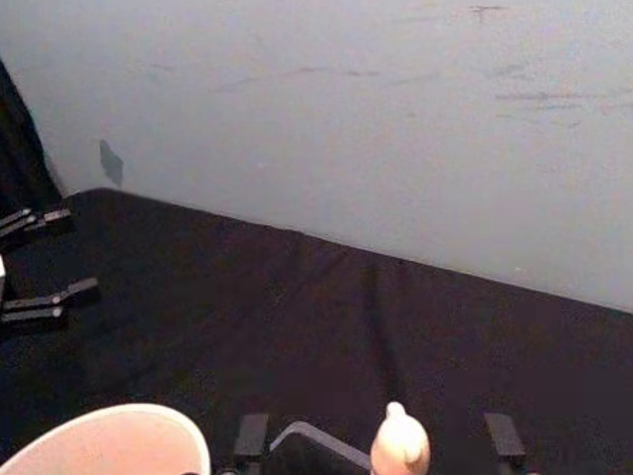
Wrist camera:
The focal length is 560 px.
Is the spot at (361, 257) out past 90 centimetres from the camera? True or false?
false
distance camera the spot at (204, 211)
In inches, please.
Looks like 28.4 inches.
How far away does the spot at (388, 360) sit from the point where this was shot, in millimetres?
Approximately 414 millimetres.
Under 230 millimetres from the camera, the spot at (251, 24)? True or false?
false
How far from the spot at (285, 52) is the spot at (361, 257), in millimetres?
About 201 millimetres.
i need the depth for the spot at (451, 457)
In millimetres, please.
About 335 millimetres.
